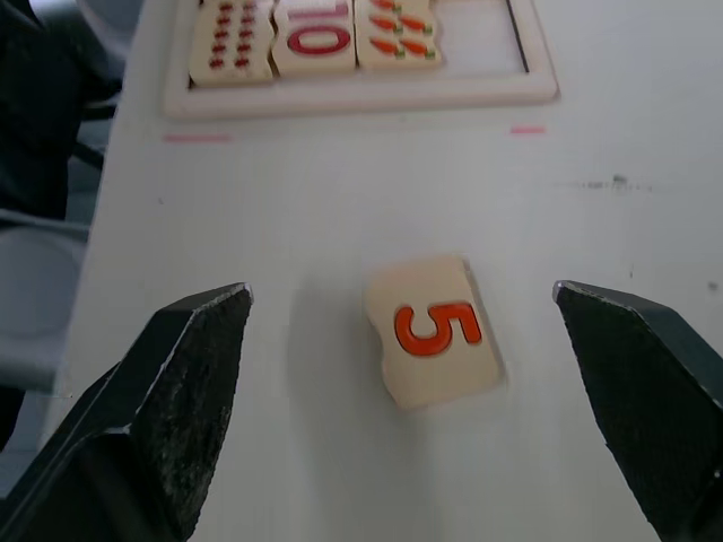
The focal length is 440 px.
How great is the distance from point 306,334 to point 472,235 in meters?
0.05

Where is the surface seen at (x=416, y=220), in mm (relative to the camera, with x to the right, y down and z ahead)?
(16, -14, 128)

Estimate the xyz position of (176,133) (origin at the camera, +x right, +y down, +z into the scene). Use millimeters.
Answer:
(-60, -44, 143)

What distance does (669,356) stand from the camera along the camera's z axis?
65mm

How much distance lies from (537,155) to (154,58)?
13.6cm

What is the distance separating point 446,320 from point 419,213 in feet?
0.11

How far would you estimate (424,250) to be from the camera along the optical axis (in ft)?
0.41

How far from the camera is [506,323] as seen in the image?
116 millimetres

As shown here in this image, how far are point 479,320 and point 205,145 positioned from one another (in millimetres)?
101

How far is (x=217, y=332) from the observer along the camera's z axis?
0.08m

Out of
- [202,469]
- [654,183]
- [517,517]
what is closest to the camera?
[202,469]

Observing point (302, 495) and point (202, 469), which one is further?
point (302, 495)

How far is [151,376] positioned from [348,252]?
0.07 meters

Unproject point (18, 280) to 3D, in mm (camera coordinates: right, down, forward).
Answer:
(-191, 6, 244)

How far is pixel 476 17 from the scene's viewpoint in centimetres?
15.6

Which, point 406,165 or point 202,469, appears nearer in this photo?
point 202,469

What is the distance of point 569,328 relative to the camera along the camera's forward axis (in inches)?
3.80

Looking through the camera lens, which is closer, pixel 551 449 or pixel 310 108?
pixel 551 449

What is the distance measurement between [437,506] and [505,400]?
0.097 ft

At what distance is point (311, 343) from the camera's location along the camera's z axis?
4.56 inches

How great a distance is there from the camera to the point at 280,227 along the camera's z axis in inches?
5.08

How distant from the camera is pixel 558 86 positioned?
0.476ft

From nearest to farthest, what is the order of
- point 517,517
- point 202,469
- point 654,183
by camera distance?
point 202,469
point 517,517
point 654,183
